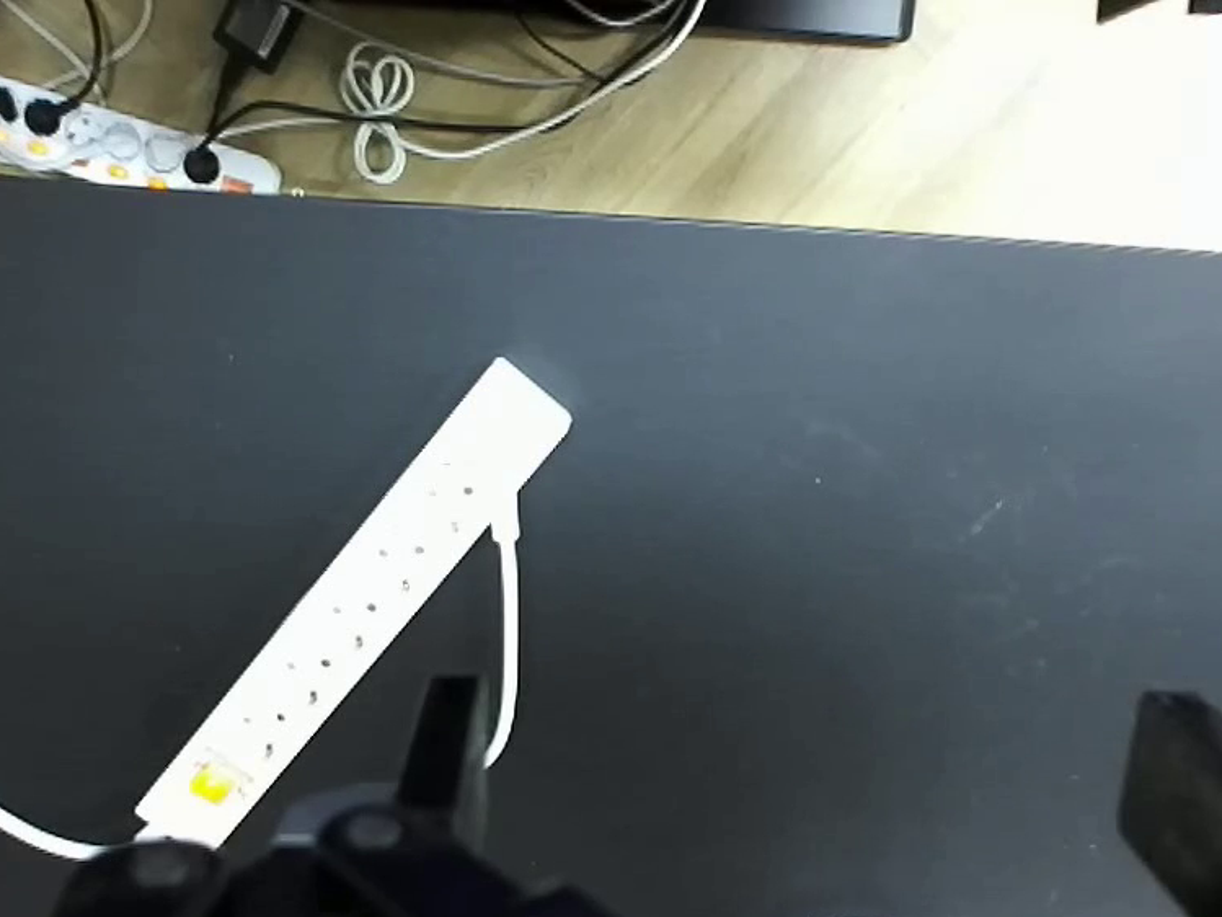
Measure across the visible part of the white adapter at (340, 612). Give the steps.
Actual span ≈ 5.0 cm
Opposite edges: (310, 588), (384, 648)
Span in pixels = √((384 - 310)² + (648 - 588)²) = 95 px
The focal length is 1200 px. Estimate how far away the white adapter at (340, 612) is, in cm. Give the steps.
Distance from the camera = focal length × actual span / span in pixels = 1200 × 5.0 / 95 = 63.2 cm
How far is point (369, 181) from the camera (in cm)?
150.4
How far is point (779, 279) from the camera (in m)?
0.597
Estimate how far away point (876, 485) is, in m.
0.628
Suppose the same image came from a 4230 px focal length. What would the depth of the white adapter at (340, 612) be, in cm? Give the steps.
Distance from the camera = focal length × actual span / span in pixels = 4230 × 5.0 / 95 = 222.6 cm
